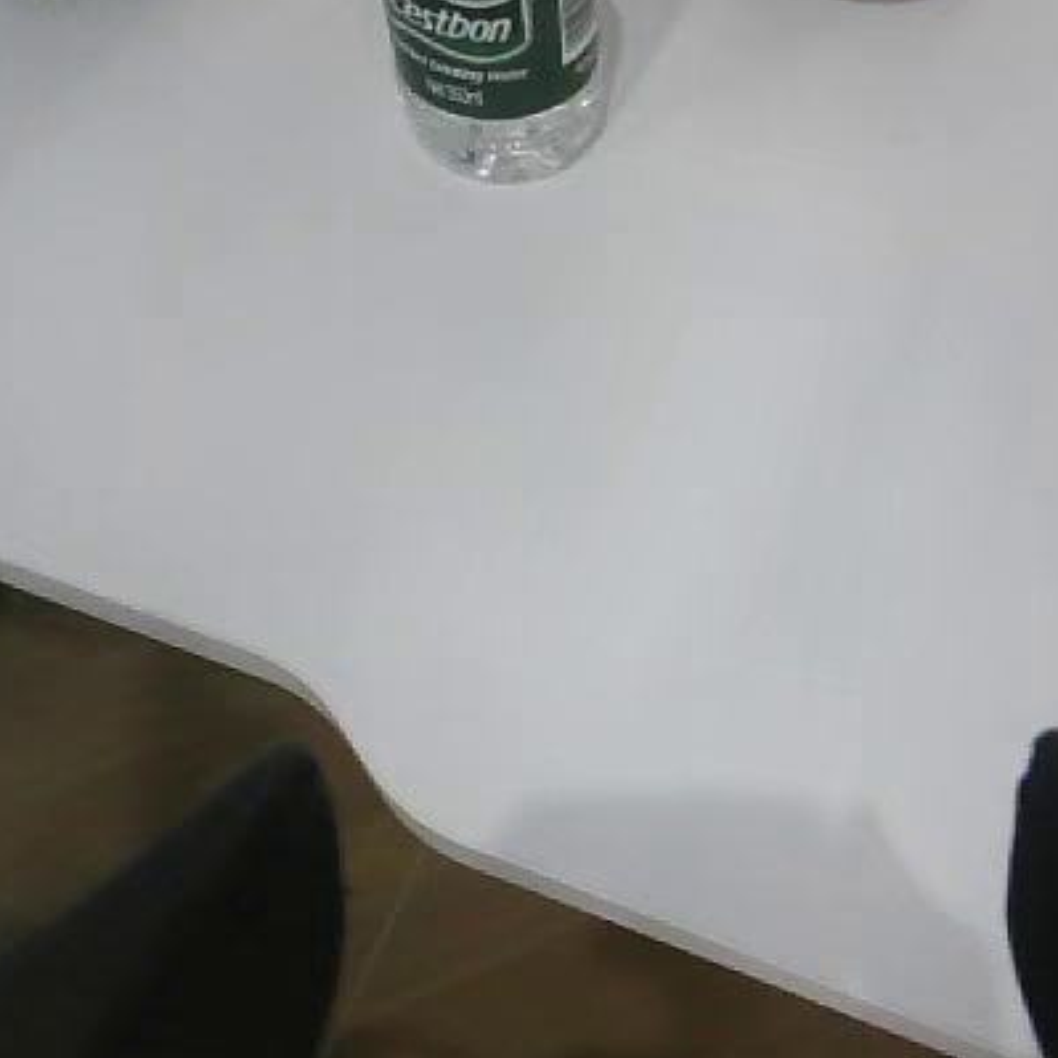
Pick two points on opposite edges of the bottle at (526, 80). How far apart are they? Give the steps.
True size ≈ 5.7 cm
Endpoints: (396, 80), (608, 80)
Size in the image = 608 − 396 = 212 px
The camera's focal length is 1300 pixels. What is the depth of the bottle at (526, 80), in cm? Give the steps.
Distance from the camera = focal length × true size / size in the image = 1300 × 5.7 / 212 = 35.0 cm
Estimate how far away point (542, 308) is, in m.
0.34
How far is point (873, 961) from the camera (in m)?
0.26
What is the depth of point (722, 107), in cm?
36.8
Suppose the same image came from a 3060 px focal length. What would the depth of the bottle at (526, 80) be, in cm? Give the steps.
Distance from the camera = focal length × true size / size in the image = 3060 × 5.7 / 212 = 82.3 cm
